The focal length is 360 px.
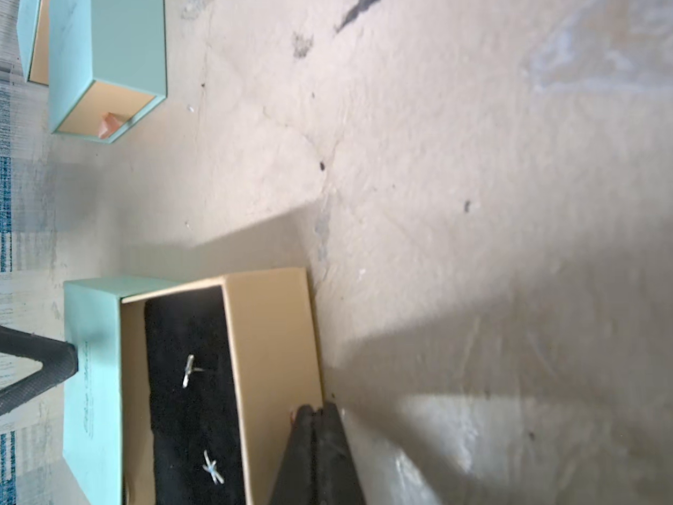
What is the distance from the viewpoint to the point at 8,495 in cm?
59.5

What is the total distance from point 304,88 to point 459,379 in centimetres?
9.5

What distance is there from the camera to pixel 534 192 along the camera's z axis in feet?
0.257

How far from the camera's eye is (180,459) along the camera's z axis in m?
0.142

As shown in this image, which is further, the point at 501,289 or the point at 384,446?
the point at 384,446

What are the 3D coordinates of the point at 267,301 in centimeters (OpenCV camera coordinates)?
(-2.0, 1.3, 10.4)

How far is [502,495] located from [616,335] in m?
0.041

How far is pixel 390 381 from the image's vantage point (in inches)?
4.07

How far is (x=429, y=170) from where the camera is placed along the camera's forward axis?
3.66 inches

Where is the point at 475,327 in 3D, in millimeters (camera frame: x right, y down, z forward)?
(32, 16, 88)

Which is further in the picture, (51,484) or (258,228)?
(51,484)

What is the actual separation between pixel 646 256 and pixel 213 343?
0.118 meters

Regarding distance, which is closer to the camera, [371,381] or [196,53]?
[371,381]

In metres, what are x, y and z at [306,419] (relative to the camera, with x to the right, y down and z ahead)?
(-0.008, 0.037, 0.089)

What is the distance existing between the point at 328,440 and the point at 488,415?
0.037m

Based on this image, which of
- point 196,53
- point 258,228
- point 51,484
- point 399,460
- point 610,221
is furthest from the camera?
point 51,484

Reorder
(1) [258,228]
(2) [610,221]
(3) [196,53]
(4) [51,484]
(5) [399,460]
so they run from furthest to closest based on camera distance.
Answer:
(4) [51,484] → (3) [196,53] → (1) [258,228] → (5) [399,460] → (2) [610,221]

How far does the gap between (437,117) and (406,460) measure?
8.4 centimetres

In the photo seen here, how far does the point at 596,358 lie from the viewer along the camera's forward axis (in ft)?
0.242

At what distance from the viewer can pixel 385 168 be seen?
101mm

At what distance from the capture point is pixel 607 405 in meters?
0.073

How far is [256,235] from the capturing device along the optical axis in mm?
139

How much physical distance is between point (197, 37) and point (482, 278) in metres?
0.164
